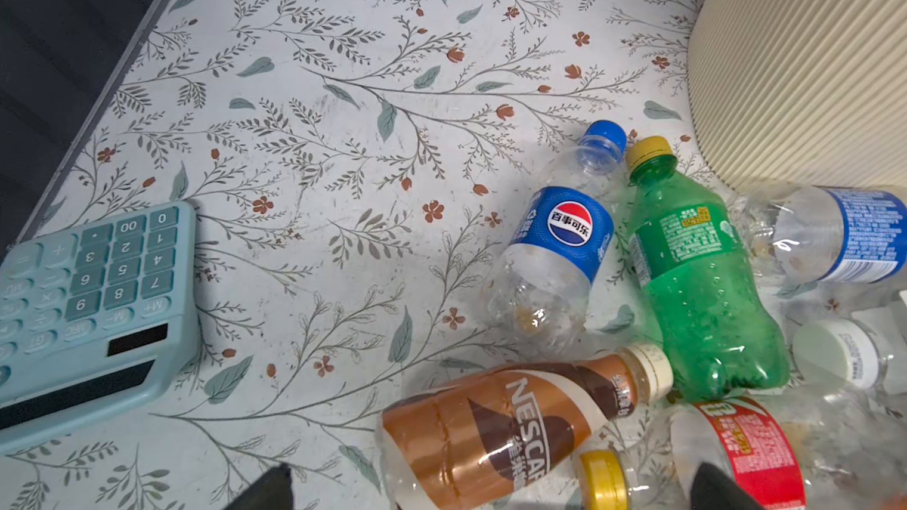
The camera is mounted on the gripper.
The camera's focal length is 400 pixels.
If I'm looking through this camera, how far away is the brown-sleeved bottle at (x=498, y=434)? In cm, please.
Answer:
18.9
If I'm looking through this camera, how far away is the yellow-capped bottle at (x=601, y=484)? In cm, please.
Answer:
19.5
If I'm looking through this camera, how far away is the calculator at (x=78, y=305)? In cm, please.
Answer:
24.6
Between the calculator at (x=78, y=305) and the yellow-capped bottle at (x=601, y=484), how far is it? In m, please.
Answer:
0.320
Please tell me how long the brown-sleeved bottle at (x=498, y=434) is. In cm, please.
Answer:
16.1
